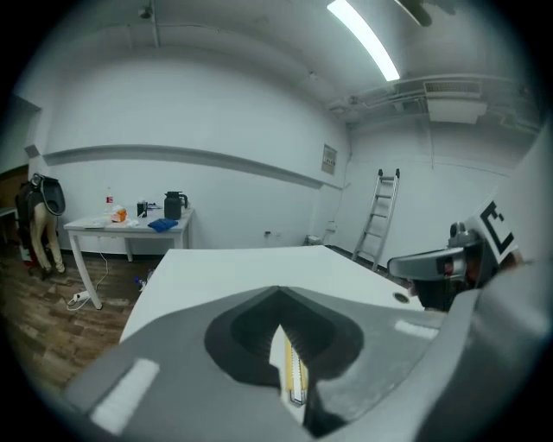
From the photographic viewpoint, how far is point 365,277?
0.424 m

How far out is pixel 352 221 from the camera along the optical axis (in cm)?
236.5

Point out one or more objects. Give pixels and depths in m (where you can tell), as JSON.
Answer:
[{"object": "ladder", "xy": [380, 216], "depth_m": 1.830}, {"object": "knife", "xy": [293, 374]}]

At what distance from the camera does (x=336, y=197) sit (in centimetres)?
256.1

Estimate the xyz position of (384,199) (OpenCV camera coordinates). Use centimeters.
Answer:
(183.3, -36.3, 186.4)

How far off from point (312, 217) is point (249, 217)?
1.222m

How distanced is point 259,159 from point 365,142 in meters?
2.284

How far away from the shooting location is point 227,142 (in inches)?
55.00

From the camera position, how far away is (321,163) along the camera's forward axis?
7.002 ft

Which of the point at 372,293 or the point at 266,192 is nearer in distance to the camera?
the point at 372,293

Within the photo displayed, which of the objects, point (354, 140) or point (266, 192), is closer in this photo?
point (266, 192)

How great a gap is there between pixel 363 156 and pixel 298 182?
5.122 ft

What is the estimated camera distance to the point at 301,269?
1.496ft

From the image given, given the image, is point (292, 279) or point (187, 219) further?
point (187, 219)

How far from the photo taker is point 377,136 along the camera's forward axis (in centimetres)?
194.0

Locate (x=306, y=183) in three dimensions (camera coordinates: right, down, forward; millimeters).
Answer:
(497, -648, 2171)

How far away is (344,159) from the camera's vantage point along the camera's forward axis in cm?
241.2

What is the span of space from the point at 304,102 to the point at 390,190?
6.844 feet
